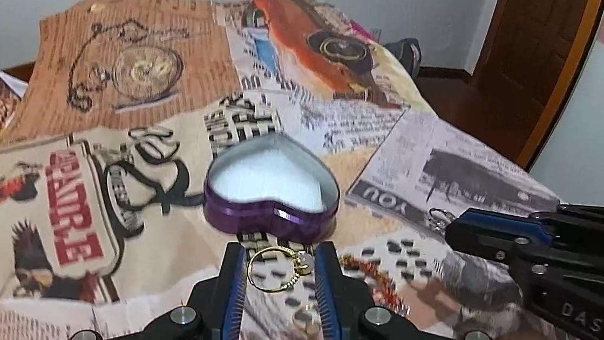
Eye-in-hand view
| width (the heart-shaped box) | 10 cm. |
| depth at the matt printed cloth bedspread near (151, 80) | 53 cm. |
